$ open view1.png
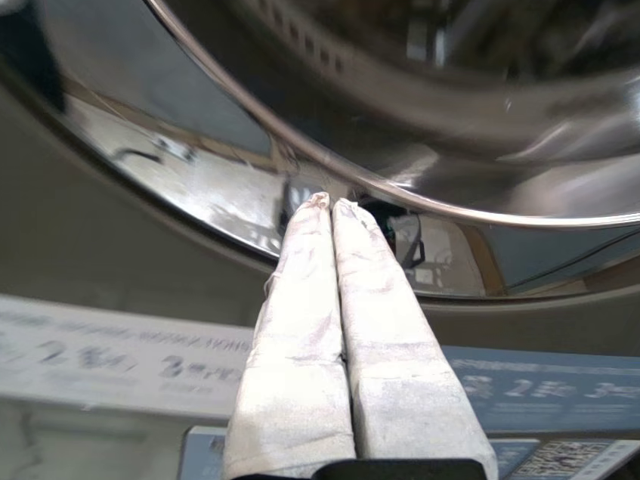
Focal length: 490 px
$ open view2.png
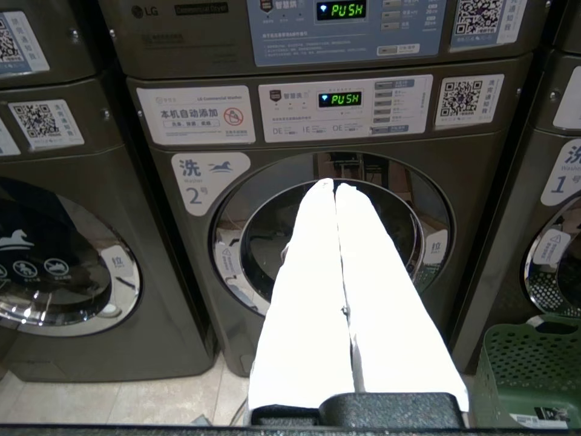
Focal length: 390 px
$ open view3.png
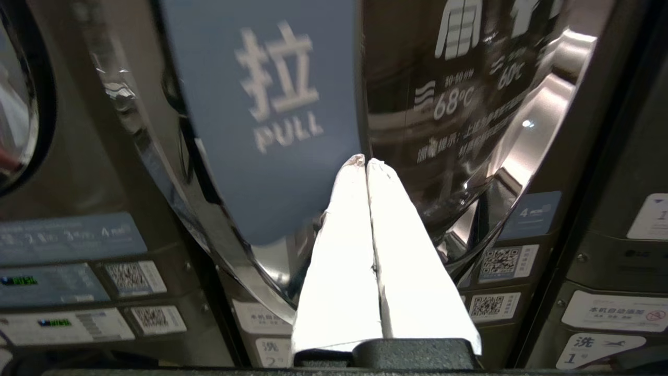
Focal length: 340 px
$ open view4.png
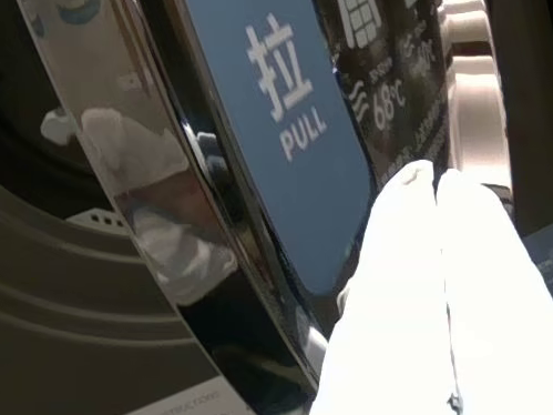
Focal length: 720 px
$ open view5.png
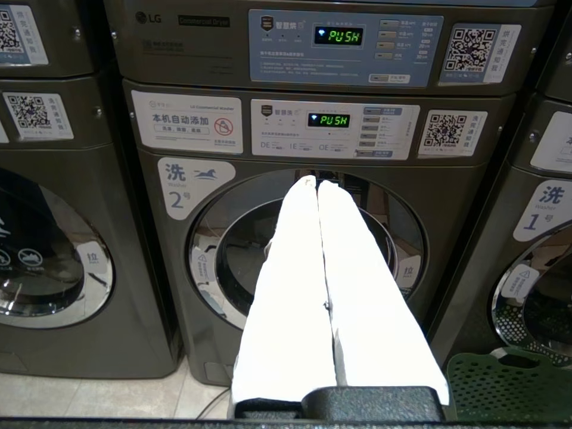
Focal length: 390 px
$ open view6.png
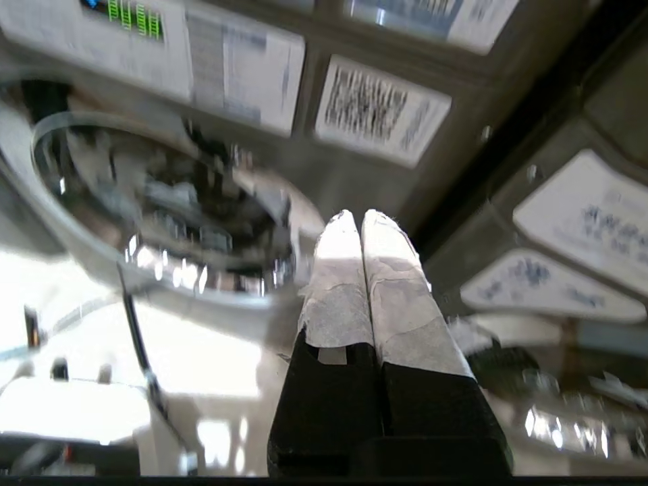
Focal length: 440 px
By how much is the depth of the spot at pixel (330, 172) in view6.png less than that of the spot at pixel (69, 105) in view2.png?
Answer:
22.7 cm
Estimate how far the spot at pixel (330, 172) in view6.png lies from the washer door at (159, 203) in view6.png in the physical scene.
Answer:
32.2 cm
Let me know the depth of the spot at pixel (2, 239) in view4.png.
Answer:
62.7 cm
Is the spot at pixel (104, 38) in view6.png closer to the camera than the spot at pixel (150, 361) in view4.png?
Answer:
Yes
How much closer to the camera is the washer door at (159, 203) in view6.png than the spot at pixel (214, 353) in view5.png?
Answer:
47.7 cm
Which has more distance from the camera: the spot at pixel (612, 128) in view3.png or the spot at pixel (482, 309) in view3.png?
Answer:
The spot at pixel (482, 309) in view3.png
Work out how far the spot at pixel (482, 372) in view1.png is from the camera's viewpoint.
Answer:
33.3 cm
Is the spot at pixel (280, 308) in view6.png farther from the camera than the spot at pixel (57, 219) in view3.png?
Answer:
Yes
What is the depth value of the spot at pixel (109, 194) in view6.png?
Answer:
67.6 cm
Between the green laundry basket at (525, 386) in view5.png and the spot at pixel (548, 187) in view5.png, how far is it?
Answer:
64.7 cm
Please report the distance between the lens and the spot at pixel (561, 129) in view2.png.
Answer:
67.5 cm
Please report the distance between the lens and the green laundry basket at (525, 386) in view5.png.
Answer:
106.3 cm
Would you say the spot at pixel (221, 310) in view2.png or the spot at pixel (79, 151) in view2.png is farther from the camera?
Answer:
The spot at pixel (221, 310) in view2.png
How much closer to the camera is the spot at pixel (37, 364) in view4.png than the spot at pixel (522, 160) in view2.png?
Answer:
9.9 cm
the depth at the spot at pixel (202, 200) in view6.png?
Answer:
60.2 cm
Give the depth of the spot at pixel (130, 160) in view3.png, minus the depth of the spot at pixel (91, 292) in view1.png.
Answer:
29.1 cm
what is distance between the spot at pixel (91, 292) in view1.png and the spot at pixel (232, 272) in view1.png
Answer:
7.3 cm
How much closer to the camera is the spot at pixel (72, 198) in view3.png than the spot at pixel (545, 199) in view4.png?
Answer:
13.1 cm
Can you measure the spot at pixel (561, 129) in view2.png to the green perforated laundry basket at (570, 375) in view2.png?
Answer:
80.2 cm
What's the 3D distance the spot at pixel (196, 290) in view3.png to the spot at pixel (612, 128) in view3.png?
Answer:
81.5 cm
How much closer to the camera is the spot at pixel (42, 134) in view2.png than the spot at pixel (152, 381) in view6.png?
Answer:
37.8 cm
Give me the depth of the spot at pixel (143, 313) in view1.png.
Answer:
26.3 cm
